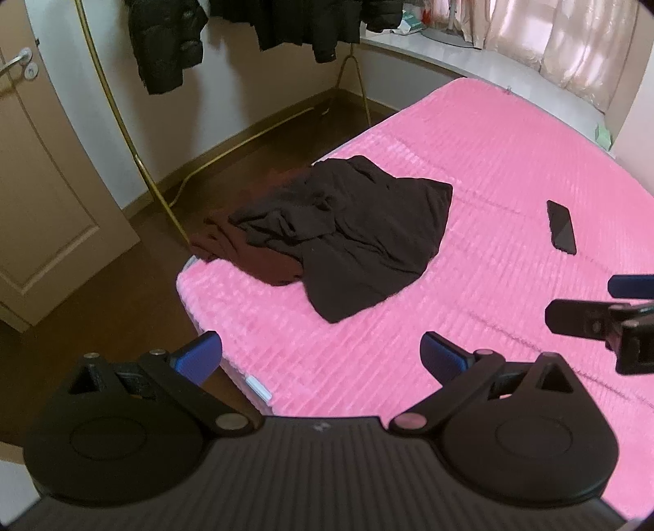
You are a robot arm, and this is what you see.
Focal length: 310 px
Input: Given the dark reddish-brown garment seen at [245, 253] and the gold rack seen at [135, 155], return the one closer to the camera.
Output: dark reddish-brown garment
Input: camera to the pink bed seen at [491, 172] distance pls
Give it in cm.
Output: 72.3
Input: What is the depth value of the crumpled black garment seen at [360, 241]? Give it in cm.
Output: 57.2
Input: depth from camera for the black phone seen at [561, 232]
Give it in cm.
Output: 60.8
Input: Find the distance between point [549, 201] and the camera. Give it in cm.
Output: 66.7
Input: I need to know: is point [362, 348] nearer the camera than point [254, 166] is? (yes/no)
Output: yes
